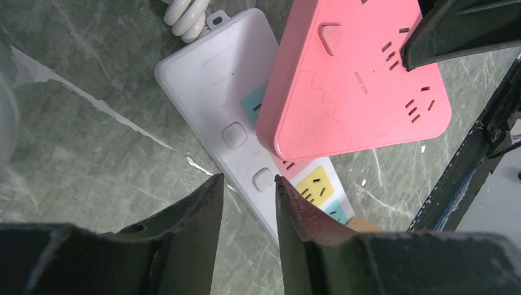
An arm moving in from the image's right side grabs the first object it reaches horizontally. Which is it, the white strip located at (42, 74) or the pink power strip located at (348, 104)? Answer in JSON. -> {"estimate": "the pink power strip"}
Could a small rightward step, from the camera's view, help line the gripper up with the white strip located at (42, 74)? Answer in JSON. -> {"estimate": "no"}
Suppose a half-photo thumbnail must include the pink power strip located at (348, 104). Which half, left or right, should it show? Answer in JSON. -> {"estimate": "right"}
